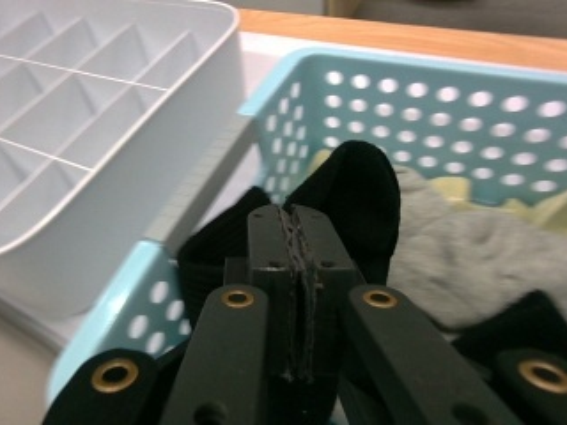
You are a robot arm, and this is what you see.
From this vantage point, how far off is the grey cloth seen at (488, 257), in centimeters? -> 17.5 centimetres
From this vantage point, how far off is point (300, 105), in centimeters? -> 22.8 centimetres
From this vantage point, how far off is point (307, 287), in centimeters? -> 8.1 centimetres
